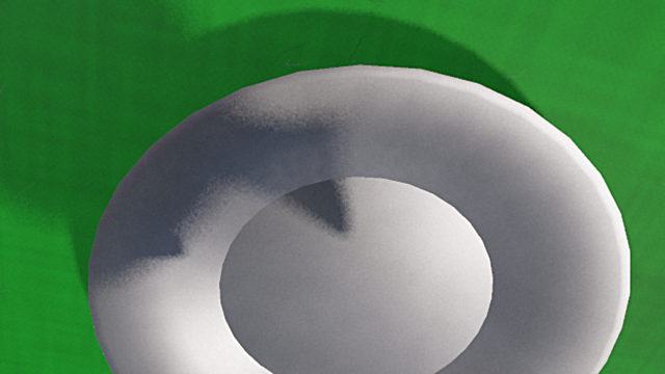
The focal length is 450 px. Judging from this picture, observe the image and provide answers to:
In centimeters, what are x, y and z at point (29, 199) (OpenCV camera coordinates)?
(-10.2, 0.4, 15.2)

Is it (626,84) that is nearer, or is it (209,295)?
(626,84)

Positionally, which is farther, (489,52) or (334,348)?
(334,348)

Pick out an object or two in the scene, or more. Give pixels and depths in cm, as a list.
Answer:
- plate [361, 237]: 15.4 cm

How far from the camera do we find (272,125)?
124 mm

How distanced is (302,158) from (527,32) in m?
0.074

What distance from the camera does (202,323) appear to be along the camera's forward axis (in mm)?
166

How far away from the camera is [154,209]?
135 mm

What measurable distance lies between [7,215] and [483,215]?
0.526ft

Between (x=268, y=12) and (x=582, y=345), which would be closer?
(x=268, y=12)

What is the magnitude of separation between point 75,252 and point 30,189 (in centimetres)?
2.7

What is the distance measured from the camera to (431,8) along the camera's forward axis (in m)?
0.126

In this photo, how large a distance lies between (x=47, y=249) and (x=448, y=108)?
14.5 cm

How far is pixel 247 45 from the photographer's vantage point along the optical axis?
13.0 centimetres

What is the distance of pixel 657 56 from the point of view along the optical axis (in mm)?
132

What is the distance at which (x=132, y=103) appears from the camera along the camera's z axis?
137 millimetres

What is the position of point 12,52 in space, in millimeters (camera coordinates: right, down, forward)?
(-92, -39, 131)

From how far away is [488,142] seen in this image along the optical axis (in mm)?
127
